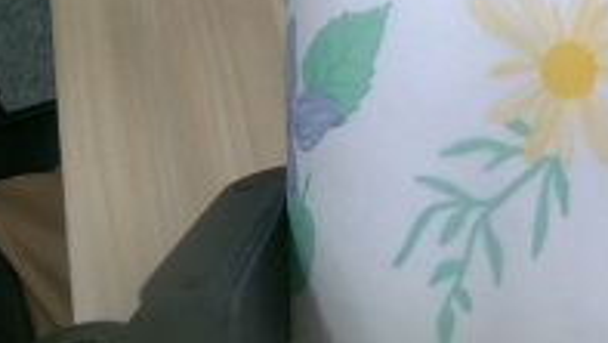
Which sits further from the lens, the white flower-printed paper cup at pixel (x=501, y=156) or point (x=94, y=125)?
Point (x=94, y=125).
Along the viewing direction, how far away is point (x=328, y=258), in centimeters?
About 6.7 cm.
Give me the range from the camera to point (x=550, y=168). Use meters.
About 0.057 m.
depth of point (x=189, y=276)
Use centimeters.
About 6.7 cm.
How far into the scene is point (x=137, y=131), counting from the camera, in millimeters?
About 239 mm.
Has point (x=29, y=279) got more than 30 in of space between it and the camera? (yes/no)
No.
